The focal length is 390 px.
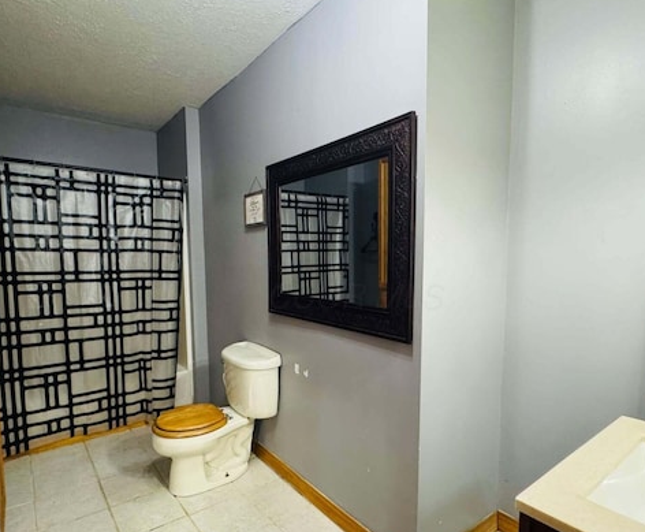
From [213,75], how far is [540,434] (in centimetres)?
275

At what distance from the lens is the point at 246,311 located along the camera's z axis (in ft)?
8.61

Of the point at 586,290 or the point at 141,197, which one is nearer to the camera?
the point at 586,290

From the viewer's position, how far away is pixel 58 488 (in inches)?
89.5

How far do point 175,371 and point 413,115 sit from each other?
2.61 metres

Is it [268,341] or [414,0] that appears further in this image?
[268,341]

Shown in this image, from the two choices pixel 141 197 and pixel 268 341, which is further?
pixel 141 197

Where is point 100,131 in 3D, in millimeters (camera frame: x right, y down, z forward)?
(-1857, -1114, 3577)

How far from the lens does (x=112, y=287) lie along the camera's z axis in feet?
9.74

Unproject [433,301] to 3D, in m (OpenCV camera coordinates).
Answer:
(0.43, 0.14, 1.43)

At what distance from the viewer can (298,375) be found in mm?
2119

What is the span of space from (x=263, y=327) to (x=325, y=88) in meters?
1.39

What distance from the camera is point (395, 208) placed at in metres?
1.50

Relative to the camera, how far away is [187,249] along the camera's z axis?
3185 millimetres

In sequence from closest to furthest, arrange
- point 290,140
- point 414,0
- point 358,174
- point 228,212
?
point 414,0, point 358,174, point 290,140, point 228,212

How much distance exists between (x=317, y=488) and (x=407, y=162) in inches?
66.5

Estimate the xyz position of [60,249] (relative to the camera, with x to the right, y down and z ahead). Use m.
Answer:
(-1.75, -0.09, 2.81)

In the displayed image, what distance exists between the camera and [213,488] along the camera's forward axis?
219cm

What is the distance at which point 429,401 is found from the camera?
143cm

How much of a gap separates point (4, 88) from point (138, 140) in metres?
0.95

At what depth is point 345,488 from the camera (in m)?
1.80

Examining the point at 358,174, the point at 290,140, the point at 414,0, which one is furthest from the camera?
the point at 290,140

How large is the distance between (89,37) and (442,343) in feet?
7.89
